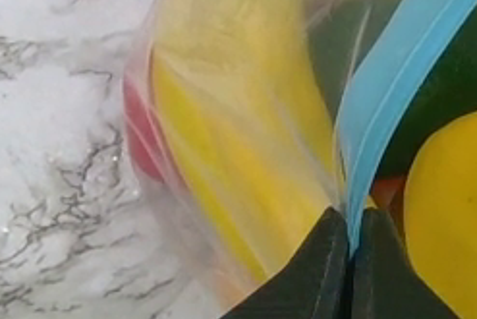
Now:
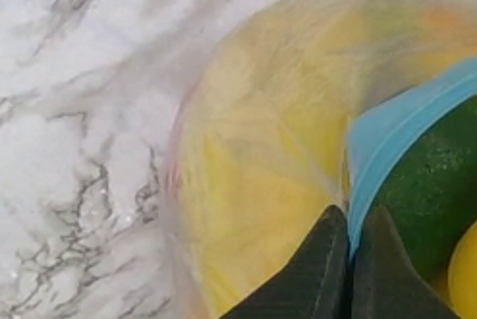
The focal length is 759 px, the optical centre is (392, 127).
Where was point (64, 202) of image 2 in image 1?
[72, 161]
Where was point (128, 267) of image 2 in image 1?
[125, 242]
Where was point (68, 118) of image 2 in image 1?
[93, 76]
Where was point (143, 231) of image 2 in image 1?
[148, 207]
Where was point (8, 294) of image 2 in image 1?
out of view
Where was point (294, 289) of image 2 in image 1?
on the gripper
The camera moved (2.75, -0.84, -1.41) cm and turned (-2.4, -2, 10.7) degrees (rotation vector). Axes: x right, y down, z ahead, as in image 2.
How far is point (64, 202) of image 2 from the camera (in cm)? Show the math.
Same point in image 1: (72, 161)
Lens distortion: small
Without the rotation = (72, 161) rotated by (2.4, 2, -10.7) degrees = (112, 185)
Disparity in x = 112 - 64 = 48 px
Pixels from centre = 112 - 392 = -280 px
Depth = (focal length * move right - pixels from centre * move ahead) / disparity = (759 * 2.75 - (-280) * (-1.41)) / 48 = (2087.25 - 394.8) / 48 = 1692.45 / 48 = 35.3 cm
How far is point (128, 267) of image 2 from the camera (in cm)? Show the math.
Same point in image 1: (125, 242)
Lens distortion: small
Without the rotation = (125, 242) rotated by (2.4, 2, -10.7) degrees = (178, 253)
Disparity in x = 178 - 128 = 50 px
Pixels from centre = 178 - 392 = -214 px
Depth = (focal length * move right - pixels from centre * move ahead) / disparity = (759 * 2.75 - (-214) * (-1.41)) / 50 = (2087.25 - 301.74) / 50 = 1785.51 / 50 = 35.7 cm
